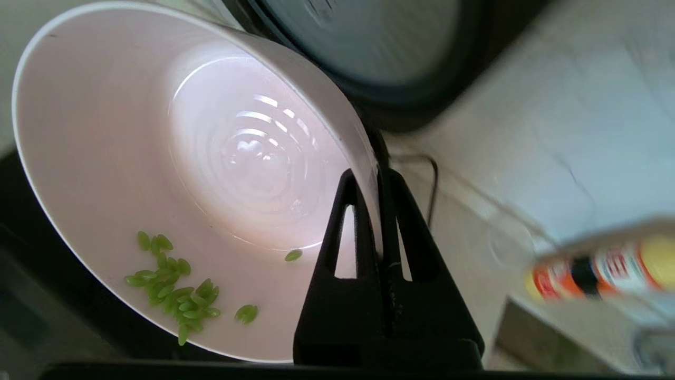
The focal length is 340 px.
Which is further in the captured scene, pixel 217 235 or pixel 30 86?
pixel 217 235

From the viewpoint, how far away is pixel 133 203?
147mm

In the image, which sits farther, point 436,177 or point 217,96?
point 436,177

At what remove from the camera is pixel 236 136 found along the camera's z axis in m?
0.148

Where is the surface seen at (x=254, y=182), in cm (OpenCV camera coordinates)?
(-3.8, -0.4, 15.6)

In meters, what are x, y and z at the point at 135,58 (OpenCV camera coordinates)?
(-0.071, -0.046, 0.119)

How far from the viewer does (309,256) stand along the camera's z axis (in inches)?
6.37

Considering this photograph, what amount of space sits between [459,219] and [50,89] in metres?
0.521

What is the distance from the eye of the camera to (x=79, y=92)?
0.382 feet

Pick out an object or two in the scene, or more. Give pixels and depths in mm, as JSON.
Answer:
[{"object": "pale-pink bowl", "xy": [105, 132], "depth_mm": 133}]

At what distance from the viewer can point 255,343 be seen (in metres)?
0.133

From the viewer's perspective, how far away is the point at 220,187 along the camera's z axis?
0.528 ft

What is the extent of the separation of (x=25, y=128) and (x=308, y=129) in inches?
3.72

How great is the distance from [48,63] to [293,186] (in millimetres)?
92

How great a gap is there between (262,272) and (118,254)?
0.059 m

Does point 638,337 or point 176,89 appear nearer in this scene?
point 176,89

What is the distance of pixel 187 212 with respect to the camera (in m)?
0.161

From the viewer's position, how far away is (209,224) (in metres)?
0.165
